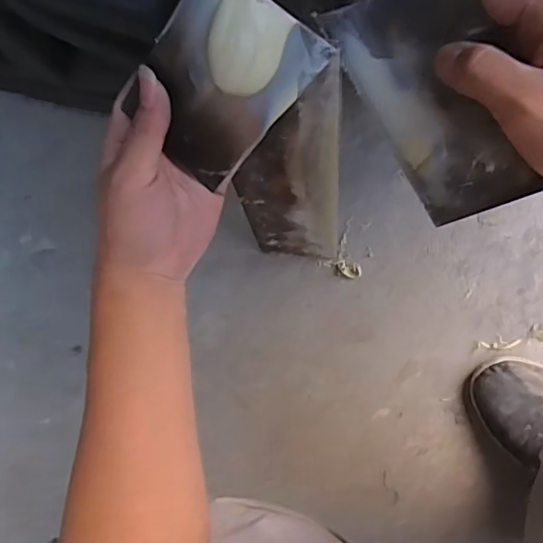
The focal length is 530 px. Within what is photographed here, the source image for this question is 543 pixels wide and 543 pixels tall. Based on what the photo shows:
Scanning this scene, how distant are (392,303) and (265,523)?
30.5cm

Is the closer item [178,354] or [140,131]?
[140,131]

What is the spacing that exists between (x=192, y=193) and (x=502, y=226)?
389 millimetres

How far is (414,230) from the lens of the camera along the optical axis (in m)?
0.596

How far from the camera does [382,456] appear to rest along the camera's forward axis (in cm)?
59.5

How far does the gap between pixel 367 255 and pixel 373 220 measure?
0.041 m

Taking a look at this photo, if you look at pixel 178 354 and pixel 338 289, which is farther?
pixel 338 289

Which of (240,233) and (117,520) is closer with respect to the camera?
(117,520)

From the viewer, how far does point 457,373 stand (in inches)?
22.99

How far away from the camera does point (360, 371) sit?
60.6cm

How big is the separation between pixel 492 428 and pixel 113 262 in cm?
43.9

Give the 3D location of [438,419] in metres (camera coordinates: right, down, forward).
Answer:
(0.190, 0.168, 0.586)

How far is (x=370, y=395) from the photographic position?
0.602 m

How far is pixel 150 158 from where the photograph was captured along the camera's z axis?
0.312 metres

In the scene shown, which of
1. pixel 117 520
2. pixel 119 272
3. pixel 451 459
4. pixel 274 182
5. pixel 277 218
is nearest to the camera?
pixel 117 520

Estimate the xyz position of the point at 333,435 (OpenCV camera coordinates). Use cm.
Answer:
(7.2, 19.0, 60.3)

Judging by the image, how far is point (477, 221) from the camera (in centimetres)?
58.8

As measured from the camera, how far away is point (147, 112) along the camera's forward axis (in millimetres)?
299

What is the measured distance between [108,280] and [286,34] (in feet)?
0.576

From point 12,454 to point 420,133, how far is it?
63.9 cm

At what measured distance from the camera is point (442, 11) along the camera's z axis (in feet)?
0.832

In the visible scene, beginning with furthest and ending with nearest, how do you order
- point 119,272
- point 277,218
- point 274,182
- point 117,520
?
1. point 277,218
2. point 274,182
3. point 119,272
4. point 117,520

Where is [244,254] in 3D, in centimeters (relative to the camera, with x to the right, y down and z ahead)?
(-3.0, -1.9, 61.8)
